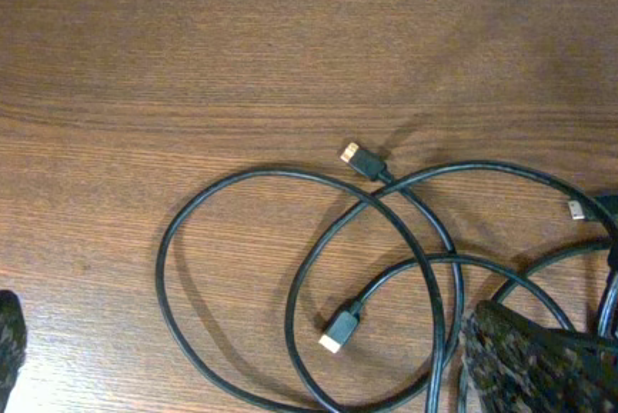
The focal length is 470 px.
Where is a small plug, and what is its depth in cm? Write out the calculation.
Location: (344, 322)
Opposite edges: (327, 349), (358, 301)
Size in the image = √((358 − 327)² + (349 − 301)²) = 57 px
Real size ≈ 3.5 cm
Distance = focal length × real size / size in the image = 470 × 3.5 / 57 = 28.9 cm
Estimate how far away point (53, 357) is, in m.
0.309
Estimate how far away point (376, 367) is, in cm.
27.9
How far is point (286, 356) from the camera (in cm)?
28.8
